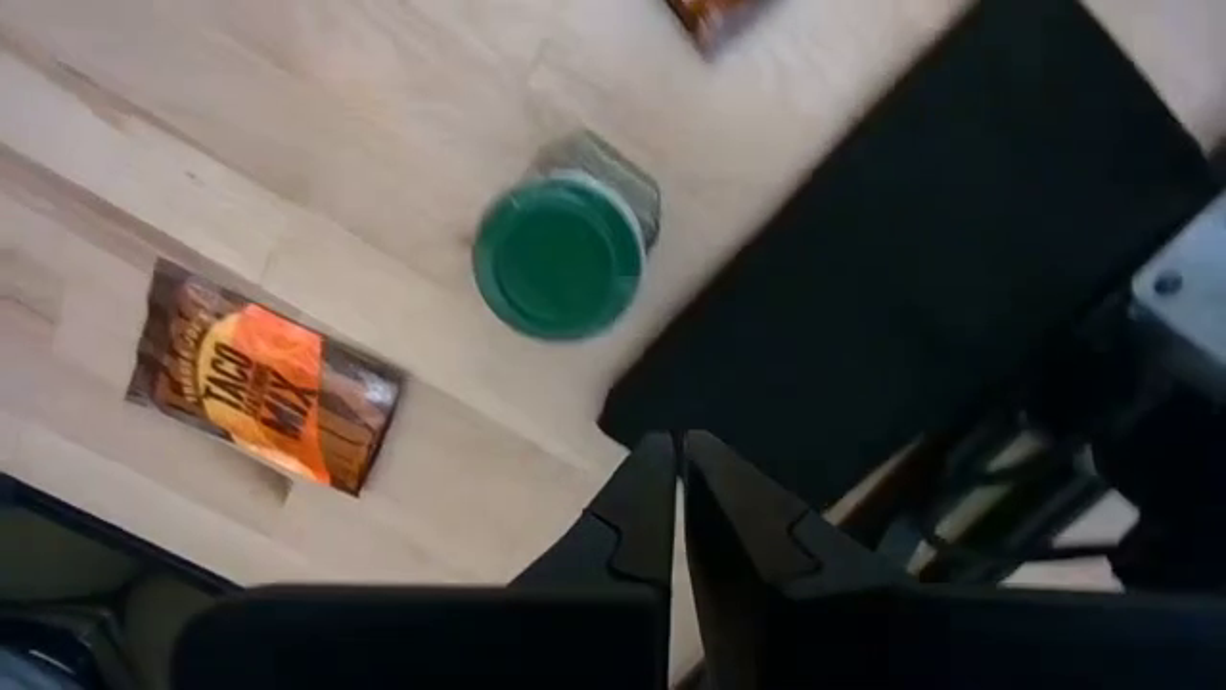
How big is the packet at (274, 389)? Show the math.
Real size ≈ 12.6 cm
Opposite edges: (144, 328), (381, 440)
Size in pixels = √((381 - 144)² + (440 - 328)²) = 262 px
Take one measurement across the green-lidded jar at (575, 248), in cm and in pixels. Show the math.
Real size ≈ 4.3 cm
Opposite edges: (506, 190), (634, 297)
Size in pixels = √((634 - 506)² + (297 - 190)²) = 167 px
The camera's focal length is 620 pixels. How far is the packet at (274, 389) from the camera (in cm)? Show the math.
Distance from the camera = focal length · real size / size in pixels = 620 · 12.6 / 262 = 29.8 cm
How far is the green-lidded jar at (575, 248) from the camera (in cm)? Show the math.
Distance from the camera = focal length · real size / size in pixels = 620 · 4.3 / 167 = 16.0 cm
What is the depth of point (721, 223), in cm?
26.1
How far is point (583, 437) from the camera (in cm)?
30.6
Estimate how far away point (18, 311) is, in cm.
29.5
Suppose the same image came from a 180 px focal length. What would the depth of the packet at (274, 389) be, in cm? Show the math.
Distance from the camera = focal length · real size / size in pixels = 180 · 12.6 / 262 = 8.7 cm
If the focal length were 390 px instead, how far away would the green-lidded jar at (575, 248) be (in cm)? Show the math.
Distance from the camera = focal length · real size / size in pixels = 390 · 4.3 / 167 = 10.0 cm
